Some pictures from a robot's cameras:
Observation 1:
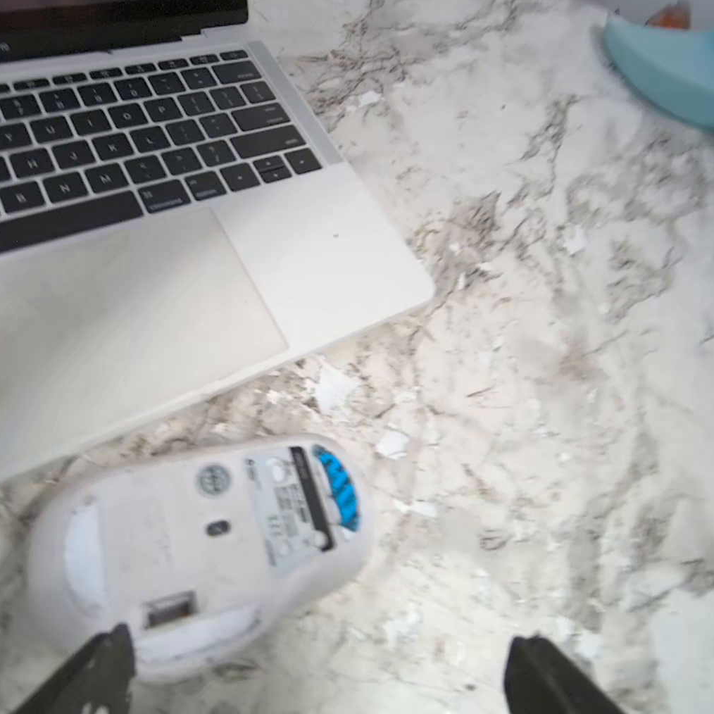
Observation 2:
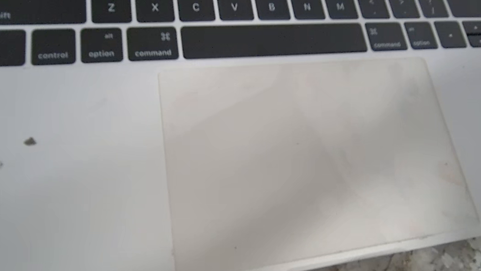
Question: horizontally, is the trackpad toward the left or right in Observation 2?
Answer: right

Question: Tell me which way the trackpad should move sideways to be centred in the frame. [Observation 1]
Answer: right

